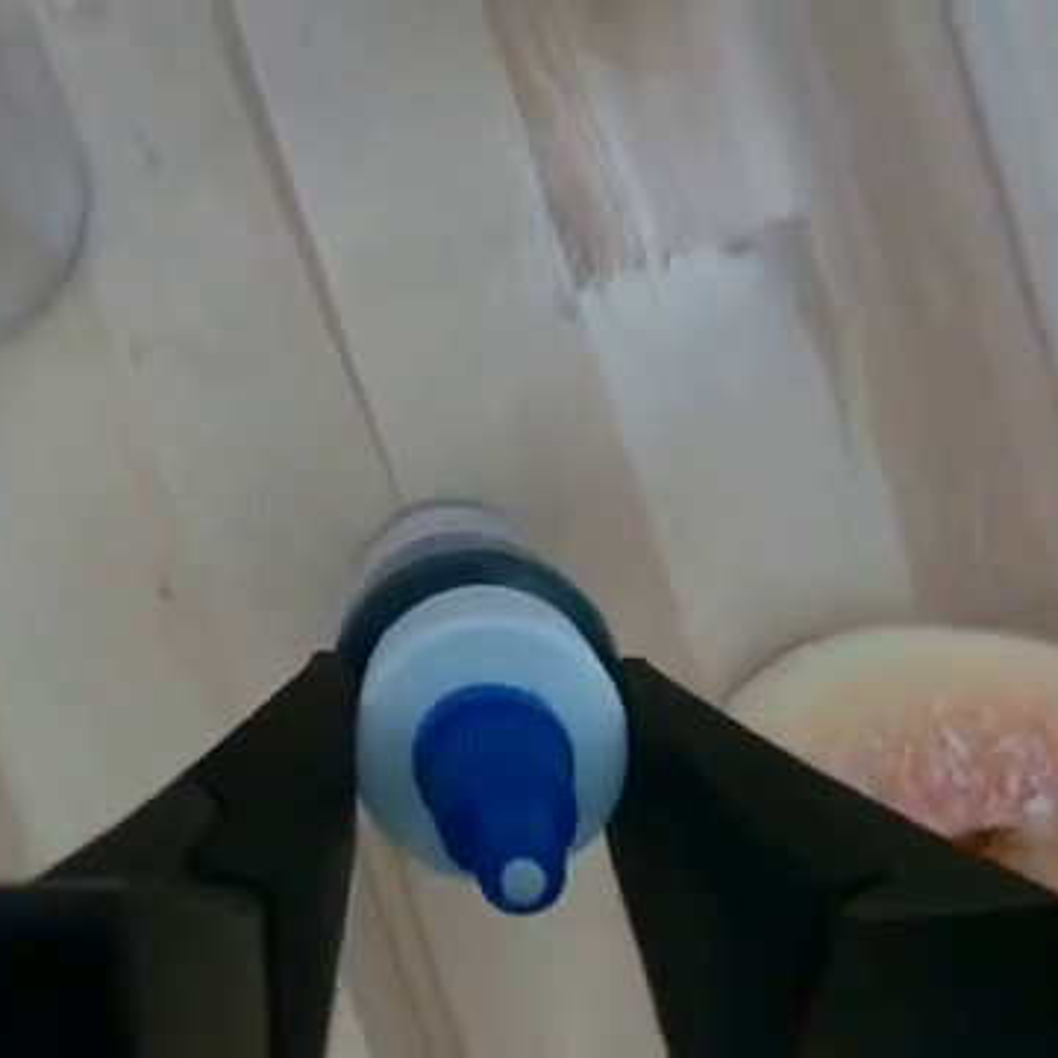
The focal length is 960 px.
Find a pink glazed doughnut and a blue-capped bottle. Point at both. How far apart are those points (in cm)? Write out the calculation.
Pink glazed doughnut: pixel (1003, 768), depth ≈ 15.1 cm
Blue-capped bottle: pixel (480, 730), depth ≈ 8.3 cm
Gap in the image plane ≈ 9.2 cm
Depth gap = 15.1 - 8.3 = 6.8 cm
Straight-line distance = √(gap in the image plane² + depth gap²) = √(9.2² + 6.8²) = 11.4 cm
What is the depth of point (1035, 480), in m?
0.179
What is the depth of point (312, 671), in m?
0.100
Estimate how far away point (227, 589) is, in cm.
18.8
